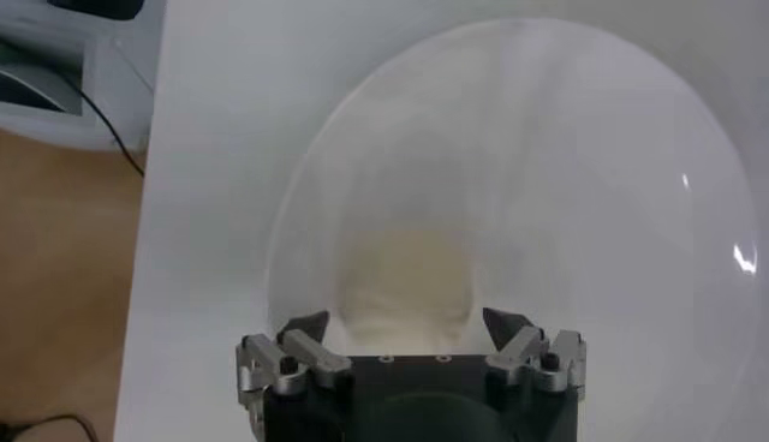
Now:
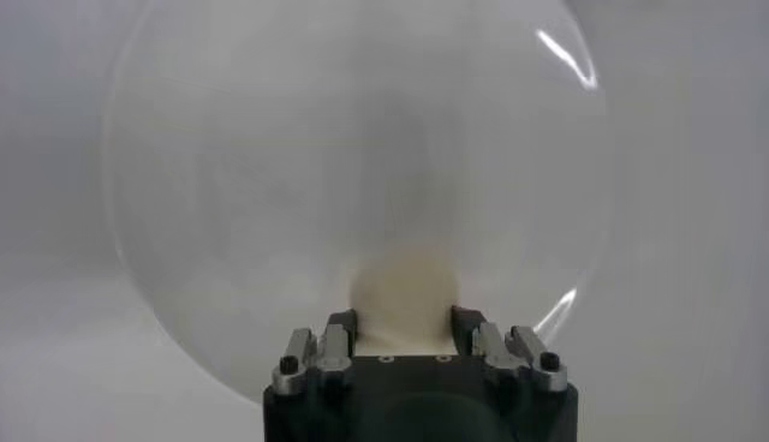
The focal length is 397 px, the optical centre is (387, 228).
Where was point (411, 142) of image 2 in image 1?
[549, 261]
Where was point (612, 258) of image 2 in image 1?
[729, 408]
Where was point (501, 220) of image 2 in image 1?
[622, 351]
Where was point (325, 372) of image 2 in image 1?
on the gripper
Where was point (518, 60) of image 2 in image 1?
[670, 198]
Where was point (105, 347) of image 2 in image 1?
[222, 414]
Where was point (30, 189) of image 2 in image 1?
[192, 253]
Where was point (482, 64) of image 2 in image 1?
[632, 195]
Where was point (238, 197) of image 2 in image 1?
[377, 291]
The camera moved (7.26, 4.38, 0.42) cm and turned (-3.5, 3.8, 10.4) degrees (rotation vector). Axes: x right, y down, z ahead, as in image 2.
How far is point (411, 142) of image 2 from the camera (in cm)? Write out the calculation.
Same point in image 1: (549, 261)
Lens distortion: small
Without the rotation = (549, 261) rotated by (3.5, -3.8, -10.4) degrees = (520, 210)
Parallax in x = 520 - 411 = 109 px
Pixels from centre = 520 - 387 = 133 px
Depth = (focal length * move right - pixels from centre * move ahead) / parallax = (397 * 7.26 - 133 * 0.42) / 109 = (2882.22 - 55.86) / 109 = 2826.36 / 109 = 25.9 cm
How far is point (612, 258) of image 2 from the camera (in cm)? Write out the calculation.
Same point in image 1: (729, 408)
Lens distortion: small
Without the rotation = (729, 408) rotated by (3.5, -3.8, -10.4) degrees = (702, 314)
Parallax in x = 702 - 612 = 90 px
Pixels from centre = 702 - 387 = 315 px
Depth = (focal length * move right - pixels from centre * move ahead) / parallax = (397 * 7.26 - 315 * 0.42) / 90 = (2882.22 - 132.3) / 90 = 2749.92 / 90 = 30.6 cm
